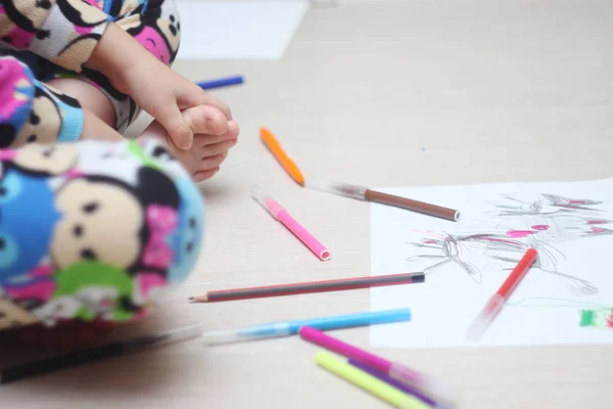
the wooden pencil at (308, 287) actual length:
17.8 cm
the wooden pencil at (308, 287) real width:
0.6 cm
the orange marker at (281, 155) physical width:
1.0 cm
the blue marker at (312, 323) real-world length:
14.9 cm
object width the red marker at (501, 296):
0.8 cm
